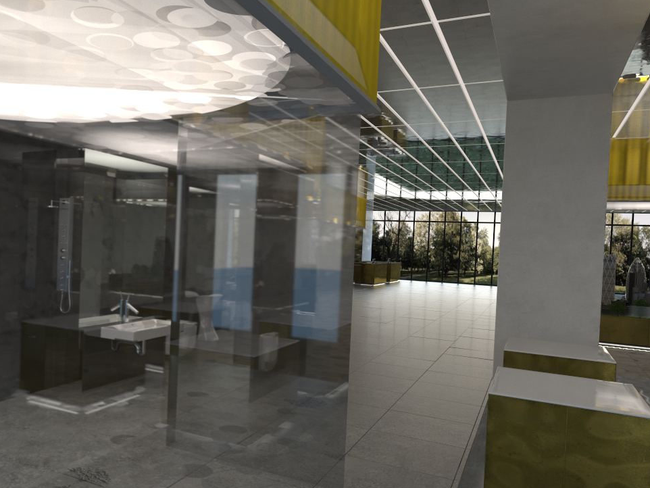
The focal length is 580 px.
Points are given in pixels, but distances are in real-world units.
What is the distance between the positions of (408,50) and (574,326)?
18.7 feet

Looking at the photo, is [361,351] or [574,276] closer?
[574,276]

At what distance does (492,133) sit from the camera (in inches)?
703

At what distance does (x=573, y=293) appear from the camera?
11.5 m

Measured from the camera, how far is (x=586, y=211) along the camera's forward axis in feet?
37.7

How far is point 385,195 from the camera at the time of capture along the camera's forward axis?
3824cm

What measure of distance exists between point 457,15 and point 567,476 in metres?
6.29

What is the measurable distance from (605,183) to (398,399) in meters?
5.26

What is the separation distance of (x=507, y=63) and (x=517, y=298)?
439cm

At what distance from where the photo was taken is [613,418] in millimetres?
5725

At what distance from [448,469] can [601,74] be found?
6.75m

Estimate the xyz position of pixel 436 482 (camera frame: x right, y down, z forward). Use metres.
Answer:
(1.15, 2.57, 6.60)

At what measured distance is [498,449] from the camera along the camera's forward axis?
5988mm

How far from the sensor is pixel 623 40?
28.6ft

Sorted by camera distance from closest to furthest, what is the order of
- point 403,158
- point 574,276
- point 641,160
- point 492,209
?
1. point 574,276
2. point 641,160
3. point 403,158
4. point 492,209

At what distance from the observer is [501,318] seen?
1185cm

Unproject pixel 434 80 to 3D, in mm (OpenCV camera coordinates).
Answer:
(2095, -3254, 12337)

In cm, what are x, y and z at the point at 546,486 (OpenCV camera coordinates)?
(197, 223, 587)

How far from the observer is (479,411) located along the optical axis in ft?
32.3

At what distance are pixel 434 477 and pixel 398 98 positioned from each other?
9.14m

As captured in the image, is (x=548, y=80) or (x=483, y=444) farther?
(x=548, y=80)

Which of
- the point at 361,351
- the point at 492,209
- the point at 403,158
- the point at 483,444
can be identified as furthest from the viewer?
the point at 492,209

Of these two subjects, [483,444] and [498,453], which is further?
[483,444]
